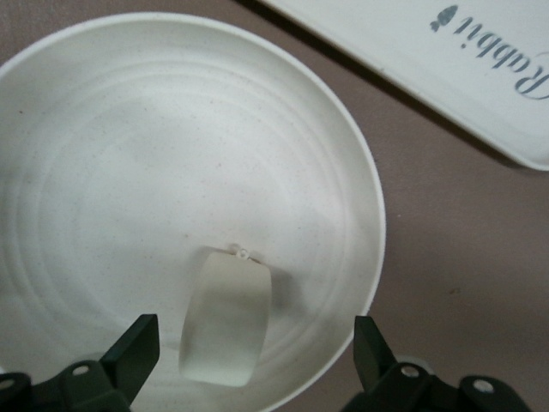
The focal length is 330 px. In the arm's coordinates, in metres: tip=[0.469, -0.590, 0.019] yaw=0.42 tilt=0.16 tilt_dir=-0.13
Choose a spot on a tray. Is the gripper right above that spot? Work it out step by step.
Tray: pixel (480, 69)
Where the gripper would land: (256, 335)
Gap right in the picture ~ 0.126 m
Gap up in the picture ~ 0.130 m
Picture right, in the arm's axes = (cos(yaw), sin(yaw)) = (cos(0.42), sin(0.42)) = (0.913, 0.408)
Picture up, in the arm's axes = (-sin(yaw), cos(yaw)) = (-0.408, 0.913)
Move = gap right * picture right + gap up * picture up = 0.126 * (0.913, 0.408) + 0.130 * (-0.408, 0.913) = (0.062, 0.170) m
Target = tip + move = (0.469, -0.590) + (0.062, 0.170) = (0.531, -0.420) m
Length of the move = sqrt(0.062**2 + 0.170**2) = 0.181 m
Lined up (within 0.02 m)? 0.181 >= 0.02, so no
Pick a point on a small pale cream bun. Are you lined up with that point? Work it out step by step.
Small pale cream bun: pixel (225, 322)
Where the gripper would land: (256, 335)
Gap right in the picture ~ -0.015 m
Gap up in the picture ~ 0.016 m
Picture right, in the arm's axes = (cos(yaw), sin(yaw)) = (cos(0.42), sin(0.42)) = (0.913, 0.408)
Picture up, in the arm's axes = (-sin(yaw), cos(yaw)) = (-0.408, 0.913)
Move = gap right * picture right + gap up * picture up = -0.015 * (0.913, 0.408) + 0.016 * (-0.408, 0.913) = (-0.020, 0.008) m
Target = tip + move = (0.469, -0.590) + (-0.020, 0.008) = (0.449, -0.582) m
Length of the move = sqrt((-0.020)**2 + 0.008**2) = 0.022 m
Lined up (within 0.02 m)? 0.022 >= 0.02, so no
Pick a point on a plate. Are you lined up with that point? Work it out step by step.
Plate: pixel (103, 129)
Where the gripper would land: (256, 335)
Gap right in the picture ~ -0.068 m
Gap up in the picture ~ 0.102 m
Picture right, in the arm's axes = (cos(yaw), sin(yaw)) = (cos(0.42), sin(0.42)) = (0.913, 0.408)
Picture up, in the arm's axes = (-sin(yaw), cos(yaw)) = (-0.408, 0.913)
Move = gap right * picture right + gap up * picture up = -0.068 * (0.913, 0.408) + 0.102 * (-0.408, 0.913) = (-0.104, 0.065) m
Target = tip + move = (0.469, -0.590) + (-0.104, 0.065) = (0.365, -0.525) m
Length of the move = sqrt((-0.104)**2 + 0.065**2) = 0.123 m
Lined up (within 0.02 m)? 0.123 >= 0.02, so no
